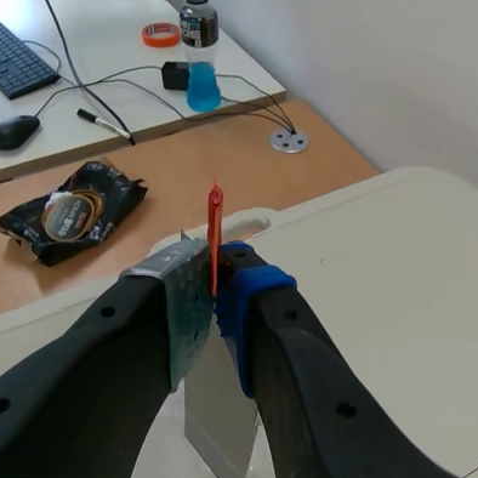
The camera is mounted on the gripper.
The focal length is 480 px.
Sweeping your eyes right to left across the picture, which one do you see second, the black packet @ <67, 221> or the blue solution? the black packet
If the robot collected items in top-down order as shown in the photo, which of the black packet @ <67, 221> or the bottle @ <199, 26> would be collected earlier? the bottle
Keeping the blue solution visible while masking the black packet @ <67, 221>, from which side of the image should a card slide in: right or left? left
